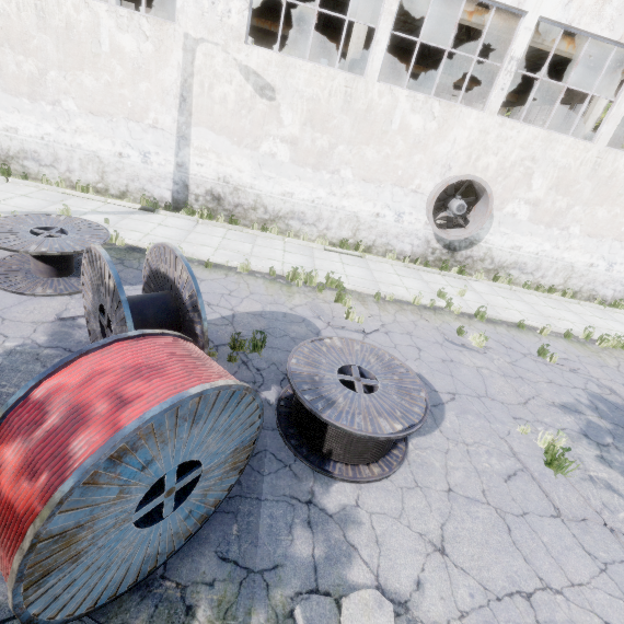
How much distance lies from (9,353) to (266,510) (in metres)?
4.37

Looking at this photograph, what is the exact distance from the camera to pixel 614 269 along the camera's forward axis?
14.3m

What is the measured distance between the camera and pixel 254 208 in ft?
40.9

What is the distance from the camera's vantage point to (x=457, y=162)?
1200 cm

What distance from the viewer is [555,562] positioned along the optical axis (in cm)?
435

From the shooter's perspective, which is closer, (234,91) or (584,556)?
(584,556)

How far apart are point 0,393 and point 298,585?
170 inches

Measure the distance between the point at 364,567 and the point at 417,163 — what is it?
11.7 metres

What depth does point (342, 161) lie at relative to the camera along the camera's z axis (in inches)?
466

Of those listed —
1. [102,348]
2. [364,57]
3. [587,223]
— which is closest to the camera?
[102,348]

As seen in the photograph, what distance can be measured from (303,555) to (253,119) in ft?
37.9

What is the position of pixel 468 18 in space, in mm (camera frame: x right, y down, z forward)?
(5538, -10455, 12363)

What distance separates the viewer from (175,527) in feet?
10.5

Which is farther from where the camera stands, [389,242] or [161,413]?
[389,242]

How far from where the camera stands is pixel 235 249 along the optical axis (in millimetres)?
10590

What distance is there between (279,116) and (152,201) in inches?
208

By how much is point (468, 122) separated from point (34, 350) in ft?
42.8

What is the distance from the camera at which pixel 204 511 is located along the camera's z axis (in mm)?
3503

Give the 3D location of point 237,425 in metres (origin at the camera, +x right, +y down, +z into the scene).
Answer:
(-0.68, 1.03, 3.20)

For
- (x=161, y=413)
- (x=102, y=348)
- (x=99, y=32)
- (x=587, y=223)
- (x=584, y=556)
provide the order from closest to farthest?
(x=161, y=413), (x=102, y=348), (x=584, y=556), (x=99, y=32), (x=587, y=223)

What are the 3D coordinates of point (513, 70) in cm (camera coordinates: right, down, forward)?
(621, -744, 1076)

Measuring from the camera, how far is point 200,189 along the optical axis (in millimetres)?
12081

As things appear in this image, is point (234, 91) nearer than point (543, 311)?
Yes
